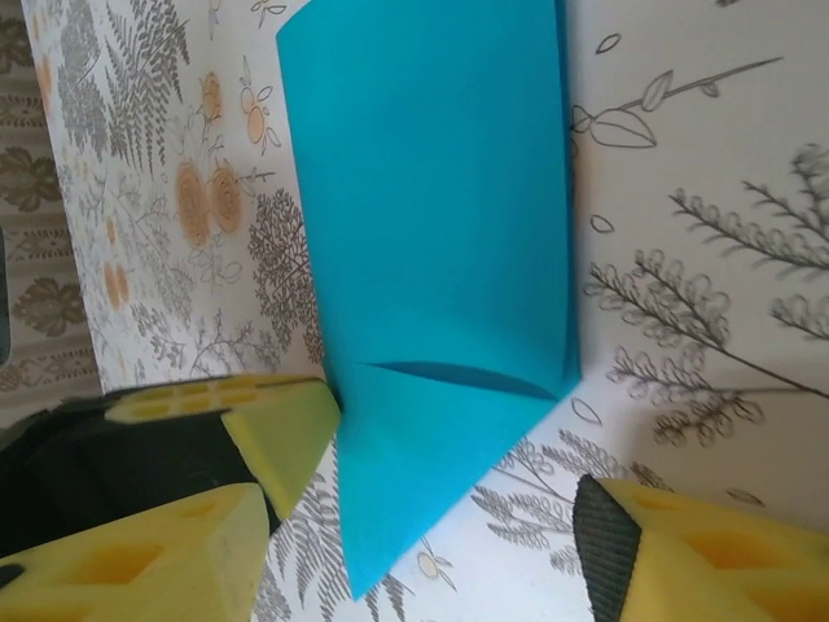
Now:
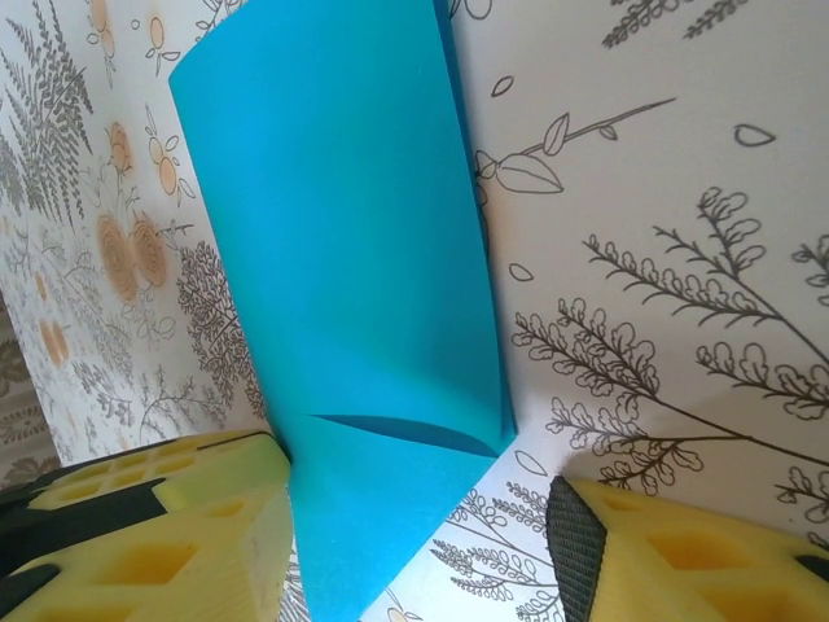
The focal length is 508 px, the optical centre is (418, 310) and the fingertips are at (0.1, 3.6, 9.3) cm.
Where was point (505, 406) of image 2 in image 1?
[569, 353]
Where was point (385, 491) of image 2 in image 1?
[434, 435]
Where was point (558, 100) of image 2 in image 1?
[664, 57]
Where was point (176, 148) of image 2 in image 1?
[269, 98]
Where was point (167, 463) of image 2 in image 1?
[230, 395]
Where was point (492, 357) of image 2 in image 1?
[563, 304]
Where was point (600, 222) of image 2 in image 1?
[689, 176]
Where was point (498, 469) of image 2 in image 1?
[552, 417]
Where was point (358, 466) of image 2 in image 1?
[410, 413]
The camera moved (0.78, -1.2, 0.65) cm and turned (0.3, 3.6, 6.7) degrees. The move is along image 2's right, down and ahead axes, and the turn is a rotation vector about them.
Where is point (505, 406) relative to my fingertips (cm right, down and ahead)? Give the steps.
Match in image 1: (569, 353)
Lens distortion: small
Without the rotation = (569, 353) rotated by (-0.3, -3.6, -6.7) degrees = (539, 339)
Disparity in y = 339 − 406 = -67 px
Pixels from centre = 339 − 310 = 29 px
Depth = (focal length × move down − pixels from centre × move ahead) ÷ disparity = (508 × (-1.2) − 29 × 0.65) ÷ (-67) = (-609.6 − 18.85) ÷ (-67) = -628.45 ÷ (-67) = 9.4 cm
Right of the camera = (x − centre x) × depth ÷ focal length = (505 − 418) × 9.4 ÷ 508 = 1.6 cm
Down from the camera = (y − centre y) × depth ÷ focal length = (406 − 310) × 9.4 ÷ 508 = 1.8 cm
Offset = (right, down, depth) − fingertips = (1.6, 1.8, 9.4) − (0.1, 3.6, 9.3) = (1.5, -1.8, 0.1) cm
Between the fingers? maybe
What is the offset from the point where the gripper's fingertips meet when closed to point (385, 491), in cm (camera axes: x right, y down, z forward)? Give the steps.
Match in image 1: (434, 435)
Lens distortion: small
Without the rotation = (434, 435) rotated by (-0.3, -3.6, -6.7) degrees = (417, 437)
Disparity in y = 437 − 491 = -54 px
Pixels from centre = 437 − 310 = 127 px
Depth = (focal length × move down − pixels from centre × move ahead) ÷ disparity = (508 × (-1.2) − 127 × 0.65) ÷ (-54) = (-609.6 − 82.55) ÷ (-54) = -692.15 ÷ (-54) = 12.8 cm
Right of the camera = (x − centre x) × depth ÷ focal length = (385 − 418) × 12.8 ÷ 508 = -0.8 cm
Down from the camera = (y − centre y) × depth ÷ focal length = (491 − 310) × 12.8 ÷ 508 = 4.6 cm
Offset = (right, down, depth) − fingertips = (-0.8, 4.6, 12.8) − (0.1, 3.6, 9.3) = (-0.9, 1.0, 3.5) cm
Between the fingers? no
